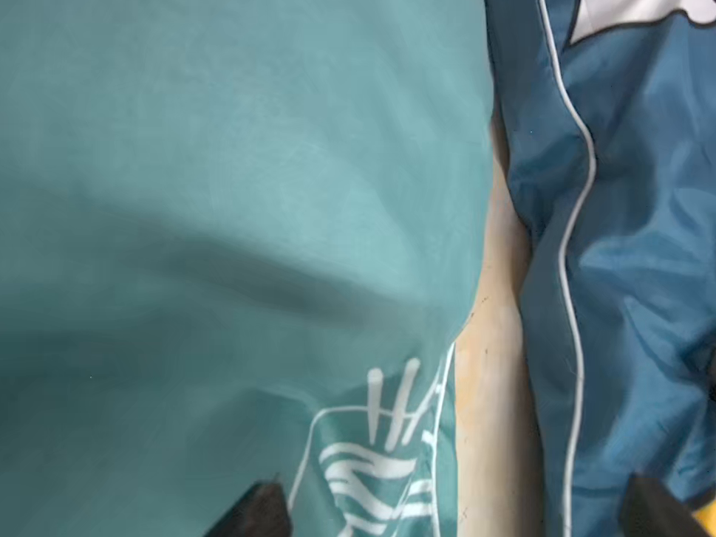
How far is point (173, 255) to point (406, 202)? Measure in millimetres.
65 millimetres

Is it point (372, 145) or point (541, 281) that's closer to the camera?
point (372, 145)

Depth comparison between point (173, 255) and point (460, 225): which is farther?
point (460, 225)

Can you measure point (681, 441) to point (372, 145)? Measure in millimetres.
210 millimetres

please estimate depth for point (335, 535)
Measure in millimetres.
163 millimetres

How much distance separates the camera from point (406, 202)? Measure in millimetres.
152 millimetres

At what distance from the camera does point (681, 441) appear? Measure in millimetres.
228 millimetres

